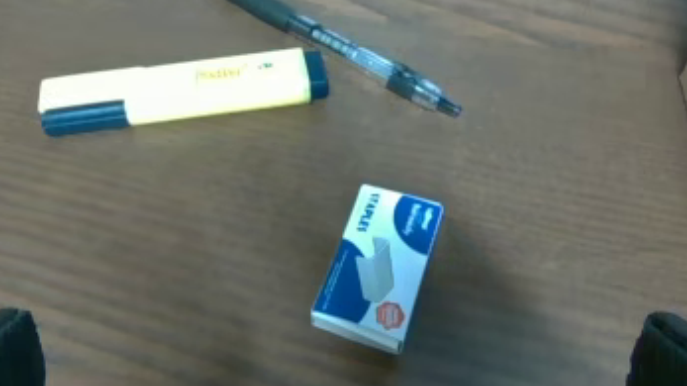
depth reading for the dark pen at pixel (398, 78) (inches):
11.0
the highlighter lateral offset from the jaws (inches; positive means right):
-3.0
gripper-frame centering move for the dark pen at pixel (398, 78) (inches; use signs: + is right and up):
1.2, -1.4
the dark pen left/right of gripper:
right
